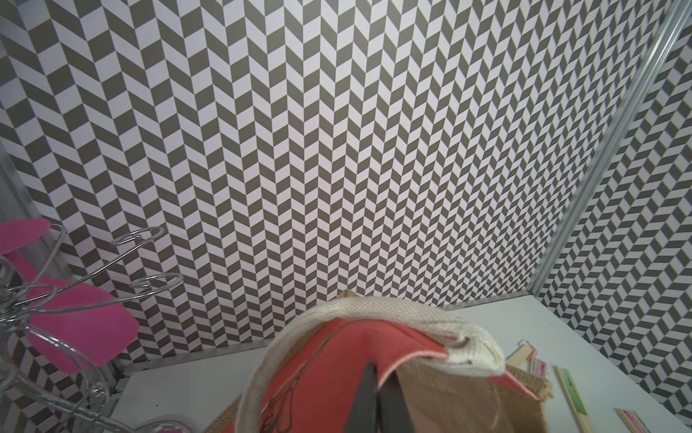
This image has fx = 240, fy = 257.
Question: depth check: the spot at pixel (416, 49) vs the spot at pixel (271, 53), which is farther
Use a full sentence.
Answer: Out of the spot at pixel (416, 49) and the spot at pixel (271, 53), the one further from the camera is the spot at pixel (416, 49).

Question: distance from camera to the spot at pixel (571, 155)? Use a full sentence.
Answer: From the look of it, the spot at pixel (571, 155) is 24.7 inches from the camera.

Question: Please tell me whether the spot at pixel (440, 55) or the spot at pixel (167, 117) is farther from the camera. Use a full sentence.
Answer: Between the spot at pixel (440, 55) and the spot at pixel (167, 117), the greater distance from the camera belongs to the spot at pixel (440, 55).

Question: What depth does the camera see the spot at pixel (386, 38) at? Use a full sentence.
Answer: From the viewpoint of this photo, the spot at pixel (386, 38) is 14.9 inches away.

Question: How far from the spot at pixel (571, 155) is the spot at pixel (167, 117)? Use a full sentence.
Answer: The estimated distance from the spot at pixel (571, 155) to the spot at pixel (167, 117) is 33.9 inches.

